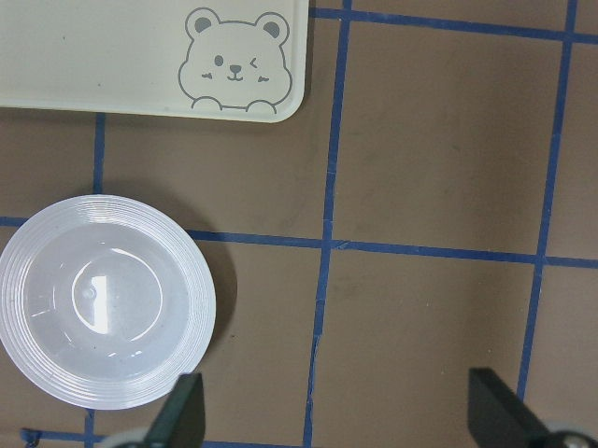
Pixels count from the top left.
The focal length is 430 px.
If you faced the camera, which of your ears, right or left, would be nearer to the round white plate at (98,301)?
Right
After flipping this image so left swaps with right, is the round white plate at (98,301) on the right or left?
Right
